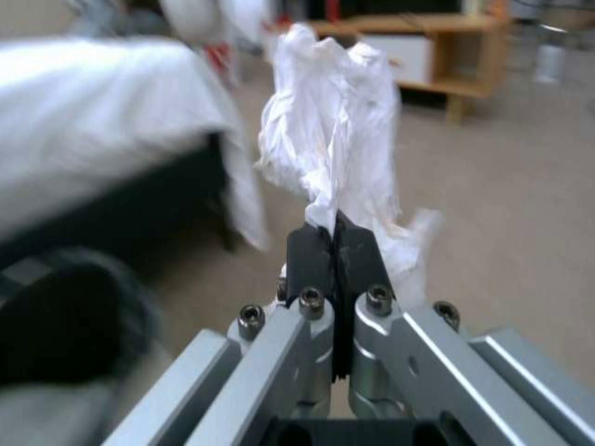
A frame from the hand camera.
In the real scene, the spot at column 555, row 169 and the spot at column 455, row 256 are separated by 57.1 cm, point to point.
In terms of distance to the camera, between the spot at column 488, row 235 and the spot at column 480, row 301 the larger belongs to the spot at column 488, row 235.
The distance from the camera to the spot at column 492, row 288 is 78.9 cm.
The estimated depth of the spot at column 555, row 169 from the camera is 110.7 cm.
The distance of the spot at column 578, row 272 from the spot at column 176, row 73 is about 116.7 cm.
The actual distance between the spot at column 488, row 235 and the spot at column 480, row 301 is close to 23.6 cm.
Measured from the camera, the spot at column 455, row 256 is 89.3 cm away.
